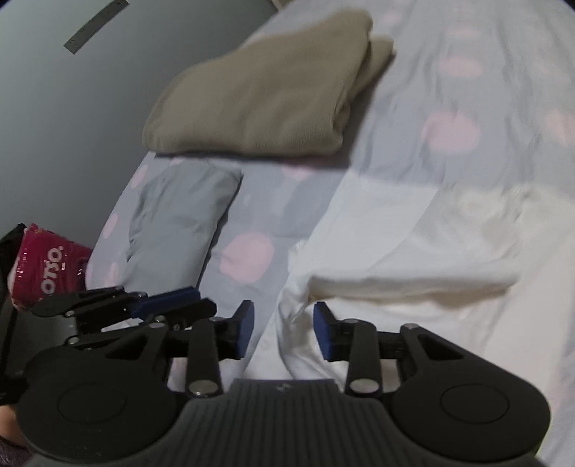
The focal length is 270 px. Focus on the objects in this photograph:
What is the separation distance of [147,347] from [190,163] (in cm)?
38.7

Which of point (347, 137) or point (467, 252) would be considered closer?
point (467, 252)

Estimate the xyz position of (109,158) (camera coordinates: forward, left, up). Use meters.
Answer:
(1.143, 0.897, 0.391)

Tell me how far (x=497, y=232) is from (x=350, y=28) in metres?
0.341

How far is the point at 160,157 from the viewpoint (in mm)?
571

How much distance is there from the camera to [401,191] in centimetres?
24.7

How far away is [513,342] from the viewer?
0.141m

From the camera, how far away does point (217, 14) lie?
1.238 metres

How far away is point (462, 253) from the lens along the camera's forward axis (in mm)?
184

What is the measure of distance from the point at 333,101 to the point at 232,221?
0.617ft

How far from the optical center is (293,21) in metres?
0.674

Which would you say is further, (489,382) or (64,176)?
(64,176)

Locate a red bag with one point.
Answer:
(48, 259)

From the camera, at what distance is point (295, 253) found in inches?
10.65

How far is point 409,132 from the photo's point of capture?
0.276m

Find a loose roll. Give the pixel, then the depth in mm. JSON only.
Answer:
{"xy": [417, 284], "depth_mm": 163}

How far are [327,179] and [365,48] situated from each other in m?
0.199

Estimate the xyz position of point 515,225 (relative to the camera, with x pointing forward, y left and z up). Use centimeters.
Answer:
(17.5, -19.6, 1.0)

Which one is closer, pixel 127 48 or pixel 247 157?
pixel 247 157
